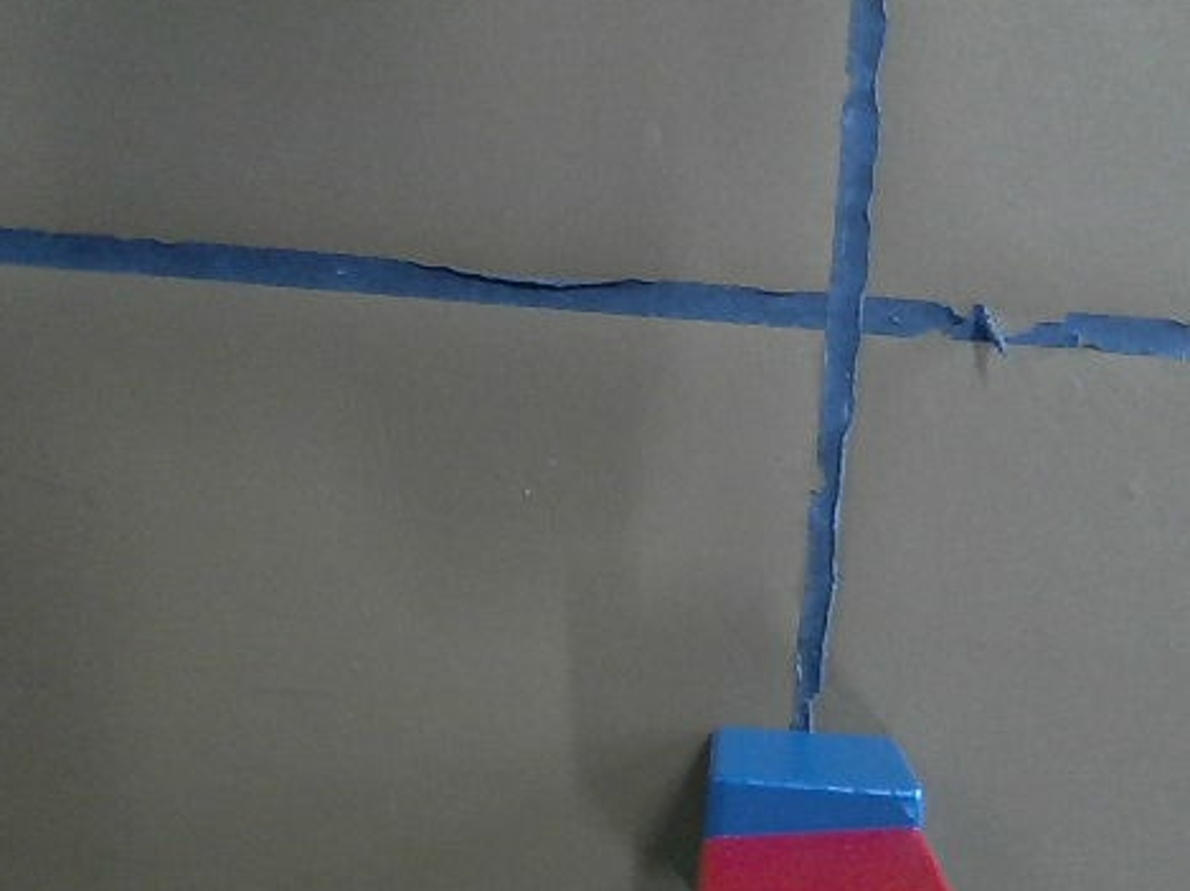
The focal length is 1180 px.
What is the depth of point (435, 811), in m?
0.323
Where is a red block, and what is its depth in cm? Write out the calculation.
Pixel: (805, 884)
Opposite edges: (699, 887), (947, 887)
Size in pixels = 947 - 699 = 248 px
Real size ≈ 5.0 cm
Distance from the camera = focal length · real size / size in pixels = 1180 · 5.0 / 248 = 23.8 cm
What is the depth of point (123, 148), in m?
0.314
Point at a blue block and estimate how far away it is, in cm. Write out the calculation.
Pixel: (777, 778)
Opposite edges: (711, 781), (917, 781)
Size in pixels = 917 - 711 = 206 px
Real size ≈ 5.0 cm
Distance from the camera = focal length · real size / size in pixels = 1180 · 5.0 / 206 = 28.6 cm
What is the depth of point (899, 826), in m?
0.270
